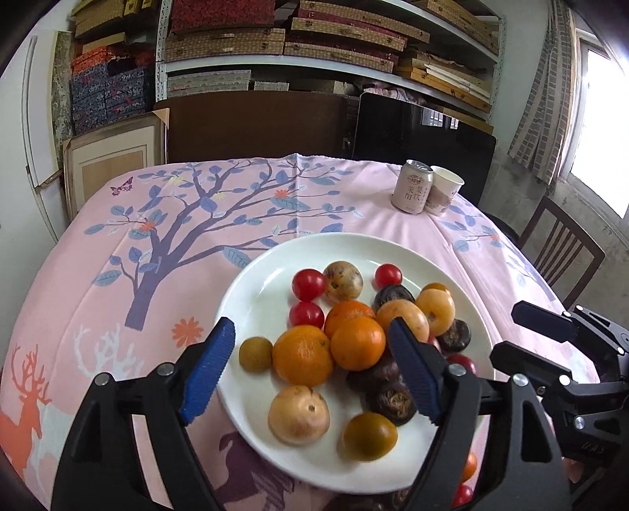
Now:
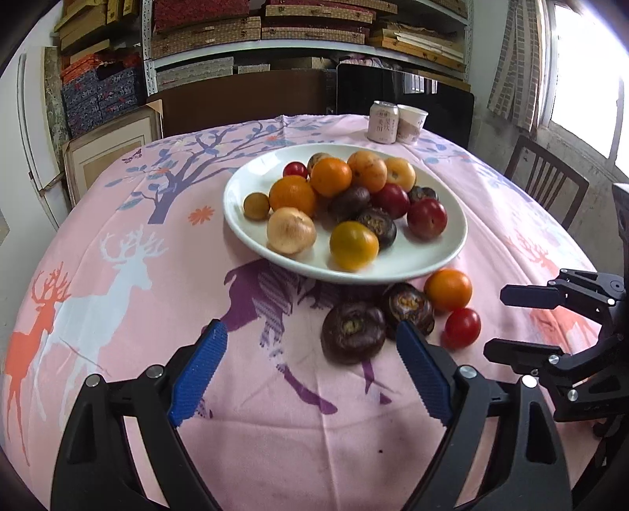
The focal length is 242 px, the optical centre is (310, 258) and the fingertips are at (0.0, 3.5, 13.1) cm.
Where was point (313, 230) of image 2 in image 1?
[326, 420]
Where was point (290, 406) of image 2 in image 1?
out of view
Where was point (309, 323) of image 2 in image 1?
[310, 502]
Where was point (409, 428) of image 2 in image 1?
out of view
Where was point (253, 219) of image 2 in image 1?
[252, 371]
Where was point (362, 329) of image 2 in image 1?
out of view
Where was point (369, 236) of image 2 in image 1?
[387, 431]
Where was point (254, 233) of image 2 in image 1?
[252, 395]
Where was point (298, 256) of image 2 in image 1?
[305, 447]
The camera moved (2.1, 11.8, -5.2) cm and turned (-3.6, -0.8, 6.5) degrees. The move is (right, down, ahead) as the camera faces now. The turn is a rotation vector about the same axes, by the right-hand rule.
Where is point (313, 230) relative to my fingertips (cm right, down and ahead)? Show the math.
Match in image 1: (326, 420)
Lens distortion: too large to triangulate
Depth by eye ≈ 19.4 cm
Right of the camera = (x - centre x) × depth / focal length = (313 - 310) × 19.4 / 242 = 0.2 cm
Down from the camera = (y - centre y) × depth / focal length = (230 - 258) × 19.4 / 242 = -2.2 cm
Offset = (right, down, depth) - fingertips = (0.2, -2.2, 19.4) - (0.0, 3.5, 13.1) = (0.2, -5.7, 6.3) cm
Between the fingers? no
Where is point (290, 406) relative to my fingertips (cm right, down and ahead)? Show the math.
Match in image 1: out of view, so can't triangulate
Depth by eye ≈ 12.5 cm
Right of the camera ≈ -1.2 cm
Down from the camera ≈ 8.8 cm
Offset = (right, down, depth) - fingertips = (-1.2, 8.8, 12.5) - (0.0, 3.5, 13.1) = (-1.2, 5.3, -0.6) cm
Between the fingers? no
